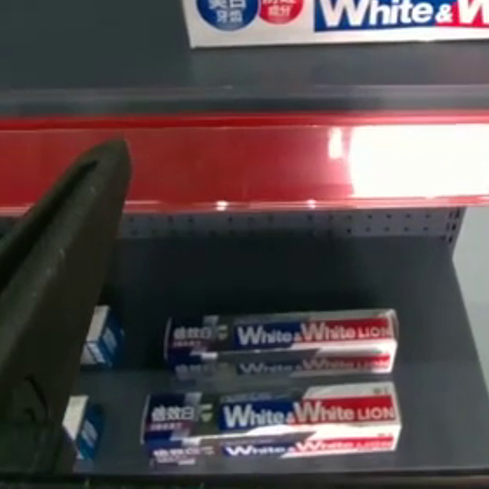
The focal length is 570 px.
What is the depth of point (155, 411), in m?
0.508
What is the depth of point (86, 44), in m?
0.264
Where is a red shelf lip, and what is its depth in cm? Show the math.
Location: (291, 160)
Edges: (261, 115), (262, 209)
Apparent size = √((262 − 261)² + (209 − 115)²) = 94 px
Physical size ≈ 4.0 cm
Depth = focal length × physical size ÷ apparent size = 570 × 4.0 ÷ 94 = 24.3 cm
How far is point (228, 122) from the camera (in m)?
0.229
